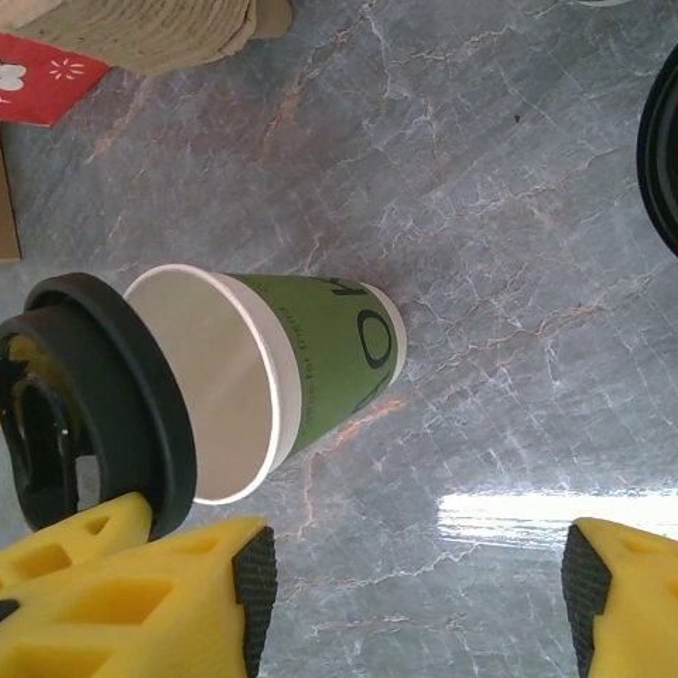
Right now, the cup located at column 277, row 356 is 10.2 centimeters from the gripper tips.
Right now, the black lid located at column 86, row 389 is 10.2 centimeters from the gripper tips.
